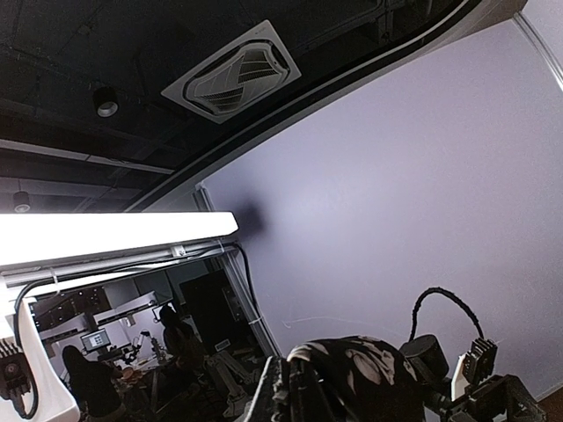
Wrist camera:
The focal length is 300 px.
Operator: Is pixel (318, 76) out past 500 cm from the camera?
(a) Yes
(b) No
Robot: b
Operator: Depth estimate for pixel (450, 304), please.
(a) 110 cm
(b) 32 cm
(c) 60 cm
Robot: c
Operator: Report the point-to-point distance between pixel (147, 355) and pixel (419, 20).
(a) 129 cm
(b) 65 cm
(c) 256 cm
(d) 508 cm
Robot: d
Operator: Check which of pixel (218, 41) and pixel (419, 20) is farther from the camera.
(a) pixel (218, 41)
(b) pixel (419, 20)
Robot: b
